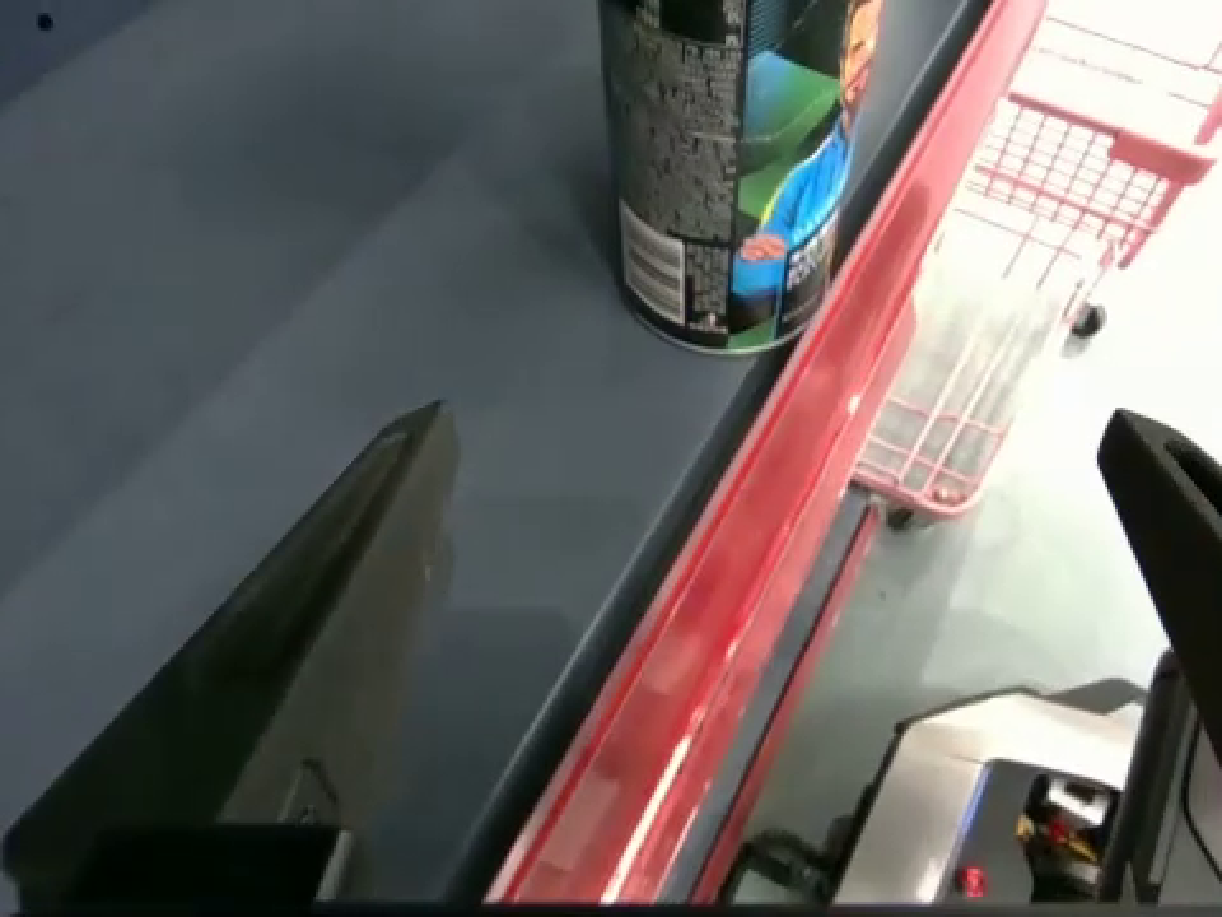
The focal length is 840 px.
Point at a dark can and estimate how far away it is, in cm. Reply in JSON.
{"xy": [737, 75], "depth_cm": 18.8}
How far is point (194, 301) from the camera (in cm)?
26.4
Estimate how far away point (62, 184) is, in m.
0.285
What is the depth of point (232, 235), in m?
0.276
